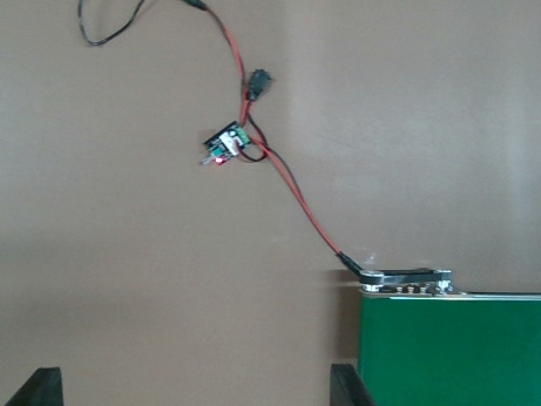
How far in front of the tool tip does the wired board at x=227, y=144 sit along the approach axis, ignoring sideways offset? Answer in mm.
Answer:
410 mm
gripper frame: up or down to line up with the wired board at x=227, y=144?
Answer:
up
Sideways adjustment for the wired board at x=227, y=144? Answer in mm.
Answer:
8 mm to the right
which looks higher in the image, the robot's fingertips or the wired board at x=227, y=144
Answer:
the wired board at x=227, y=144
